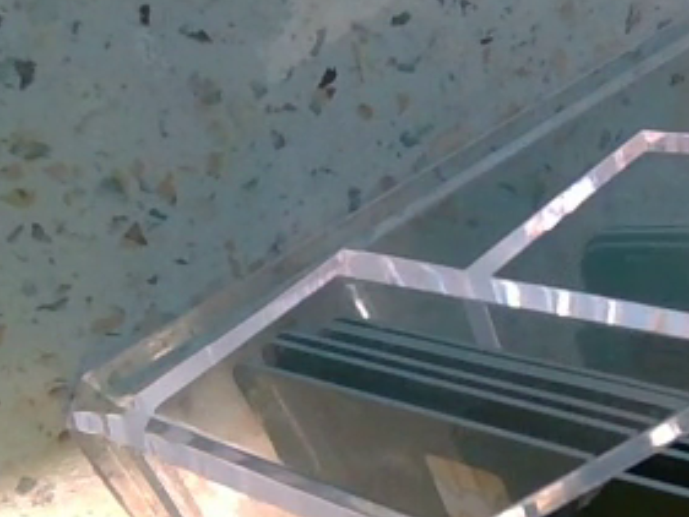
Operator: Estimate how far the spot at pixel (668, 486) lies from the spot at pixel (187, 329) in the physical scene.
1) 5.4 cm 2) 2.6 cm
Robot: 1
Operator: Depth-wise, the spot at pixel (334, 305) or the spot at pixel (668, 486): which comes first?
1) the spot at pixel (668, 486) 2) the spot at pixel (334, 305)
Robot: 1
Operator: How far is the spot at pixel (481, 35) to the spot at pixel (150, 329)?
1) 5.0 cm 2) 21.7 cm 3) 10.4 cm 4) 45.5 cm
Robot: 1
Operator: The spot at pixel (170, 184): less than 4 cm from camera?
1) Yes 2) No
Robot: 2
